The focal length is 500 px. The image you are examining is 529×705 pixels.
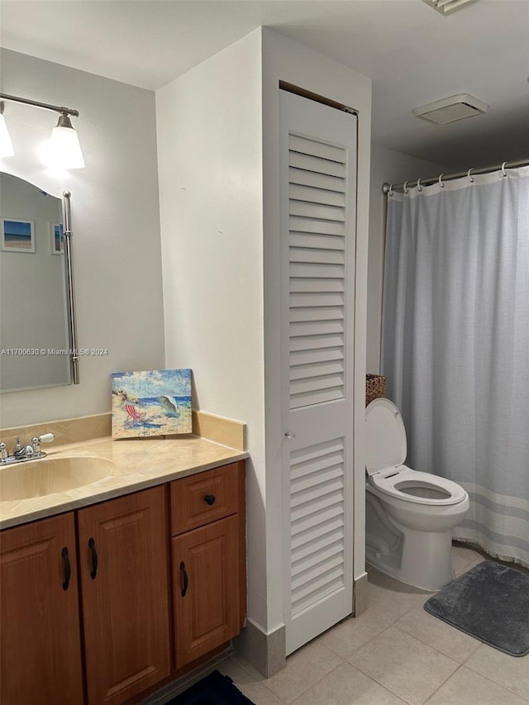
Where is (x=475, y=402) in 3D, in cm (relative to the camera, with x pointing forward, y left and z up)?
(276, -116, -28)

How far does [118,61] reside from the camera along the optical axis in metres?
1.87

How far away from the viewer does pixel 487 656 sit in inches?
78.4

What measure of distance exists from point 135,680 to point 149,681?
0.06m

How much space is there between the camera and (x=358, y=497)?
220 cm

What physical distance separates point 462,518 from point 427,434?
1.99ft

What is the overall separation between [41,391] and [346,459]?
4.12 ft

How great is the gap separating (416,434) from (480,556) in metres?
0.73

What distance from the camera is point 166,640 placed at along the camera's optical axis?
1711mm

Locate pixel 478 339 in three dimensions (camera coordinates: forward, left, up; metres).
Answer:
(2.72, -1.15, 0.07)

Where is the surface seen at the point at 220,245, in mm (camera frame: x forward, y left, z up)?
(1921, 169, 407)

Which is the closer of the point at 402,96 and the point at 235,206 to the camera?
the point at 235,206

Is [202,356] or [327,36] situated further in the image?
[202,356]

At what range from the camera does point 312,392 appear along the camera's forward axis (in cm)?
198

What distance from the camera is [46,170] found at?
1.89 meters

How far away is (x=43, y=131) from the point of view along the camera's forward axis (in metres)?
1.87

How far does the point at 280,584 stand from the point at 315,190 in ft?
4.93

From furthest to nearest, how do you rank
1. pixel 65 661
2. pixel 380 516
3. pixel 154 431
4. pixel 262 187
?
pixel 380 516 > pixel 154 431 > pixel 262 187 > pixel 65 661

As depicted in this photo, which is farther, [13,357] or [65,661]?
[13,357]

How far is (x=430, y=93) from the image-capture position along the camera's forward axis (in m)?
2.22

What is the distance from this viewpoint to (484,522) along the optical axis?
2746mm

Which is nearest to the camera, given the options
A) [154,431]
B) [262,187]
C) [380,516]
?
[262,187]

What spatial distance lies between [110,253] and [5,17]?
831mm
